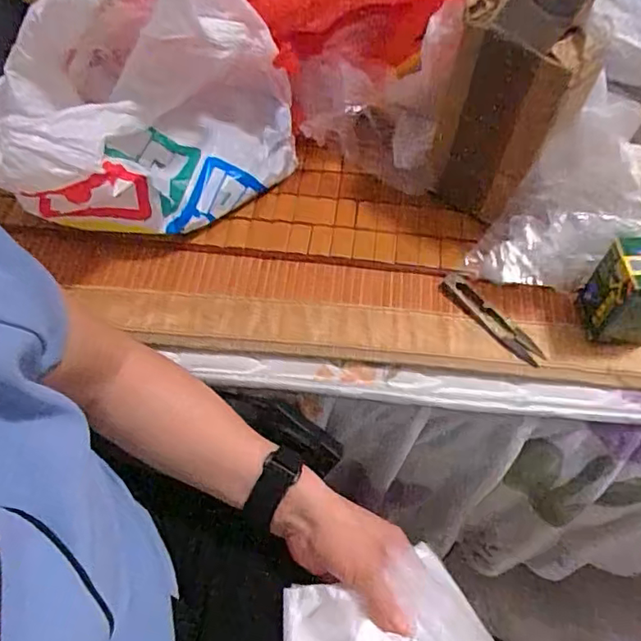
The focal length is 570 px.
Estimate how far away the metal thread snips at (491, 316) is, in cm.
46.5
